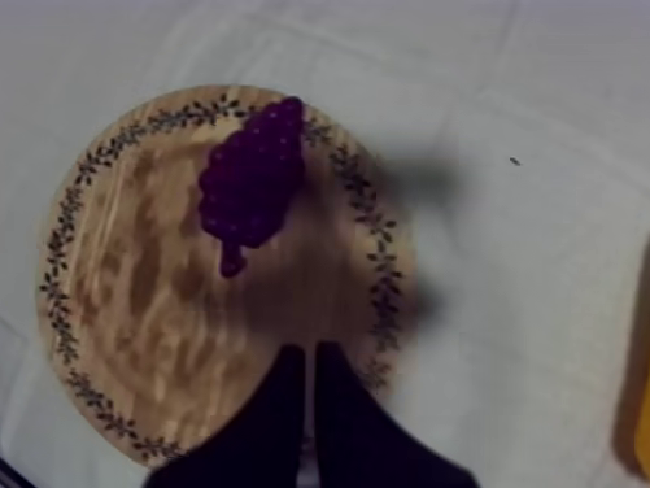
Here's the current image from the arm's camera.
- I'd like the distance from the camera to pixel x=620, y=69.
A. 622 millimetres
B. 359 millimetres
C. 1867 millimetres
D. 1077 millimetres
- B
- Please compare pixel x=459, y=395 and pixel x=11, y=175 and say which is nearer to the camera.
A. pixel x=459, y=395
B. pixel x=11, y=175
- A
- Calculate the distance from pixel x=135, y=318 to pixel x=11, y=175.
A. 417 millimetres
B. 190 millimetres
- B
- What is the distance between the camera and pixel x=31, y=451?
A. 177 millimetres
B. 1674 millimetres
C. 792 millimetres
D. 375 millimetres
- D
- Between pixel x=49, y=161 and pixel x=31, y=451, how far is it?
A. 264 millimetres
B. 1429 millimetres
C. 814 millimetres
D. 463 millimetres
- A
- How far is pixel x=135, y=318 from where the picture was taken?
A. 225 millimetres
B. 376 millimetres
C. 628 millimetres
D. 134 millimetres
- B
